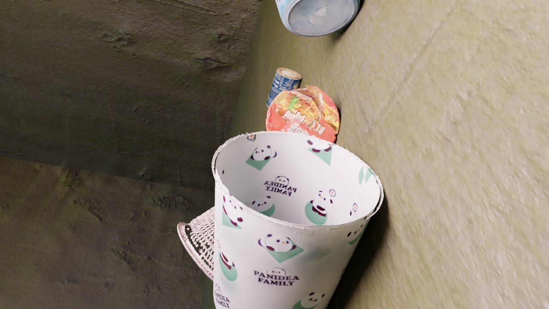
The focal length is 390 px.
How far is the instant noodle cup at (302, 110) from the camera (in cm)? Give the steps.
Opposite edges: (266, 114), (339, 115)
Real size: about 14.5 cm
Size in pixels = sqrt((339 - 266)^2 + (115 - 114)^2) = 73 px
Distance from the camera = focal length * real size / size in pixels = 390 * 14.5 / 73 = 77.5 cm
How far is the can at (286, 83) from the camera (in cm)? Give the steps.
Opposite edges: (281, 67), (268, 106)
Real size: about 11.8 cm
Size in pixels = sqrt((281 - 268)^2 + (106 - 67)^2) = 41 px
Distance from the camera = focal length * real size / size in pixels = 390 * 11.8 / 41 = 112.2 cm
